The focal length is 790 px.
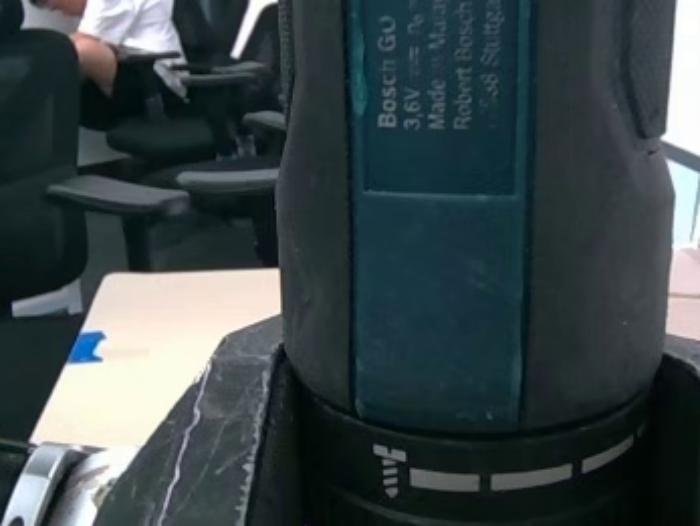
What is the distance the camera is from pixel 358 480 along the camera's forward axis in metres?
0.073

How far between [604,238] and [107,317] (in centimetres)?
54.7

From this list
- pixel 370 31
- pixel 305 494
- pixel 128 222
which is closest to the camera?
pixel 370 31

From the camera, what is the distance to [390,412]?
0.069 meters

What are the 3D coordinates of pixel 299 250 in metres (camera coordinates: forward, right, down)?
(0.069, -0.004, -0.001)

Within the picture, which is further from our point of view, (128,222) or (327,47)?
(128,222)

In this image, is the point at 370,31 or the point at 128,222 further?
the point at 128,222

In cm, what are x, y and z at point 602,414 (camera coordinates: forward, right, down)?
(6.8, 2.2, 1.3)

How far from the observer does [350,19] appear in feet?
0.202

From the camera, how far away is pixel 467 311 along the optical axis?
0.212 ft

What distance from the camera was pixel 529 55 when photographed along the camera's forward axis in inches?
2.31

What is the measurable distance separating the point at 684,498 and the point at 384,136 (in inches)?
1.70

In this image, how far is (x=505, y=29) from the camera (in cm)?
5.9

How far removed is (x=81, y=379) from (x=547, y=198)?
467mm

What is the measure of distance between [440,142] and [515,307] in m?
0.015

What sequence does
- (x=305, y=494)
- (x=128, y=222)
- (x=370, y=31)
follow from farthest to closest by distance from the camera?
1. (x=128, y=222)
2. (x=305, y=494)
3. (x=370, y=31)

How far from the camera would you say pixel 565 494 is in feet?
0.229

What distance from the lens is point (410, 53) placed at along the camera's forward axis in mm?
60

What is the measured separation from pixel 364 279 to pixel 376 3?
2.2cm

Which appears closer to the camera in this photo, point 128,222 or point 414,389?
point 414,389

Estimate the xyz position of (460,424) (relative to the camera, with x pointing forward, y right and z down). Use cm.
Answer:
(6.7, 0.9, 1.4)

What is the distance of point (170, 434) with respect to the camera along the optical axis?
0.222ft

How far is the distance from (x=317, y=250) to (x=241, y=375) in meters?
0.015
